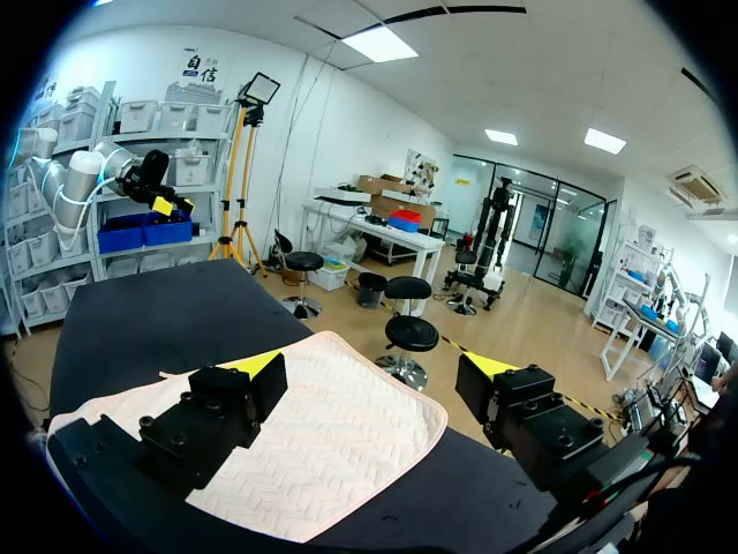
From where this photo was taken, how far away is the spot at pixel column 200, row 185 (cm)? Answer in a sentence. The distance between the lens and the spot at pixel column 200, row 185 is 137.1 cm.
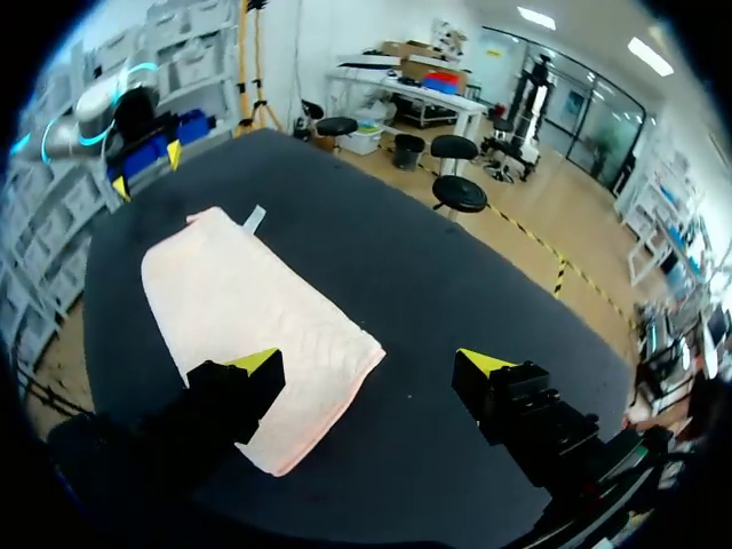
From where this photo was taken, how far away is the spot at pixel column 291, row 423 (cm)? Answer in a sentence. The distance between the lens and the spot at pixel column 291, row 423 is 19.4 cm.
